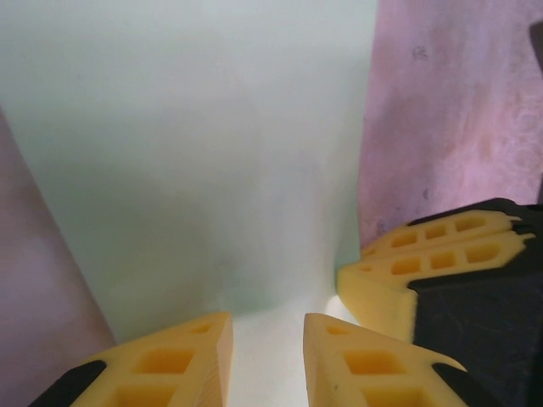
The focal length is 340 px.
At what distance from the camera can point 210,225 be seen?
0.305 ft

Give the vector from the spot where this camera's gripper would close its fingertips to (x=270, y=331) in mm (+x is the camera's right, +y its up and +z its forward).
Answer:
(1, -9, 23)

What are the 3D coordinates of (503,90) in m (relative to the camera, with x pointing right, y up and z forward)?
(0.167, 0.082, 0.232)

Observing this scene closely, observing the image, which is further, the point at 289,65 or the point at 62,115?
the point at 289,65

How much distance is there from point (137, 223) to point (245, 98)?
0.143ft

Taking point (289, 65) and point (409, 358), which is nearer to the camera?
point (409, 358)

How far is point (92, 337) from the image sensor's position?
0.077 metres

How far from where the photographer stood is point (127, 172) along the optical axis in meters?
0.075

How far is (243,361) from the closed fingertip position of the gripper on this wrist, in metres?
0.026

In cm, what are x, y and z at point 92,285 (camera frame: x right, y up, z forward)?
(-3.9, -1.8, 7.5)

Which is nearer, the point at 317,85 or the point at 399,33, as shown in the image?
the point at 317,85

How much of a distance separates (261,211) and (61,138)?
0.057 m

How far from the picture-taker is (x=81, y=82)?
0.066 meters

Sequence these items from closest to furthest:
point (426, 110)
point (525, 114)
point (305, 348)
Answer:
point (305, 348)
point (426, 110)
point (525, 114)

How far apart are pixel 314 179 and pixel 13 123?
85 millimetres

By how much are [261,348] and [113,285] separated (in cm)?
6.0

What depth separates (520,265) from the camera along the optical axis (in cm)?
8.6

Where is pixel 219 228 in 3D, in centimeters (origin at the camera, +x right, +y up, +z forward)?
(-1.3, -0.6, 9.5)

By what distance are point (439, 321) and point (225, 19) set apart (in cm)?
9.9

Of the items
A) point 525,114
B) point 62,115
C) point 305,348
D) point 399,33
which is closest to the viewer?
point 62,115

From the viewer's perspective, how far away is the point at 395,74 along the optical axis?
13.9cm

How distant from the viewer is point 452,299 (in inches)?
3.50

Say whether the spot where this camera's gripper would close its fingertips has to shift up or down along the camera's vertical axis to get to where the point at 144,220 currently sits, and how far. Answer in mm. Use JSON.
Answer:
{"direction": "up", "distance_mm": 31}

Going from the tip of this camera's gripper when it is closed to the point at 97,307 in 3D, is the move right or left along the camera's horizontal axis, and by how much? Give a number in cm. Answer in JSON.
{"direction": "left", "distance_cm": 4.0}

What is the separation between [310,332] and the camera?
0.082 metres

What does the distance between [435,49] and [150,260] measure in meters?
0.159

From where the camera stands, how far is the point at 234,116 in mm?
90
